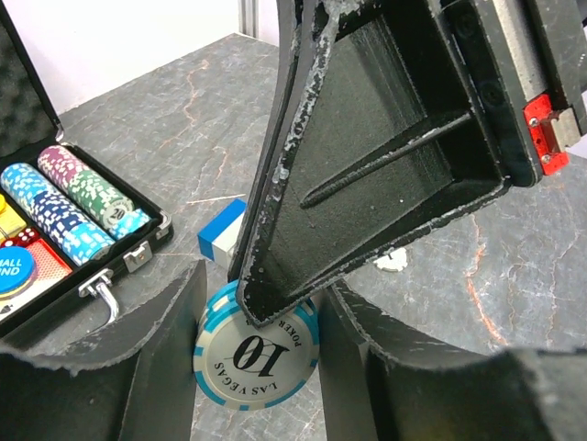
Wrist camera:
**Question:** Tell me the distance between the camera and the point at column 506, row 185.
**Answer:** 4.3 inches

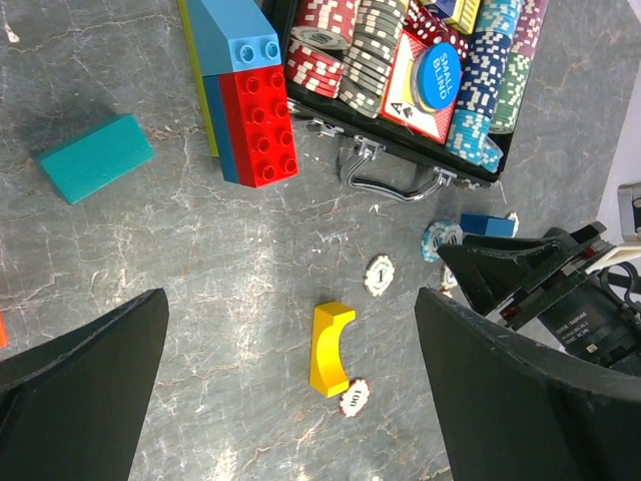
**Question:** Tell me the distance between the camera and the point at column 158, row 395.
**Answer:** 11.4 inches

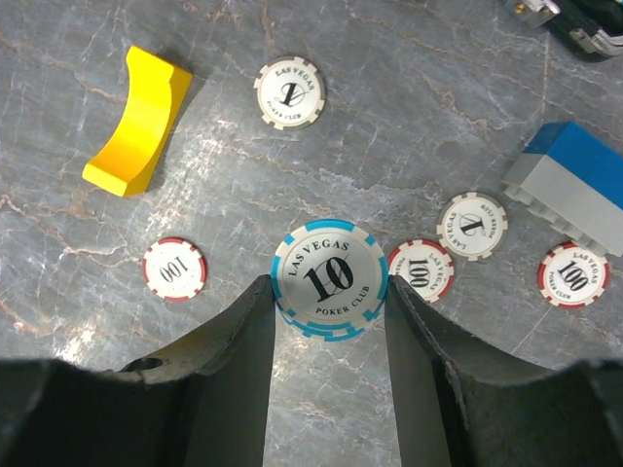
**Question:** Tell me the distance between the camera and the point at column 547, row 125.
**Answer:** 8.5 inches

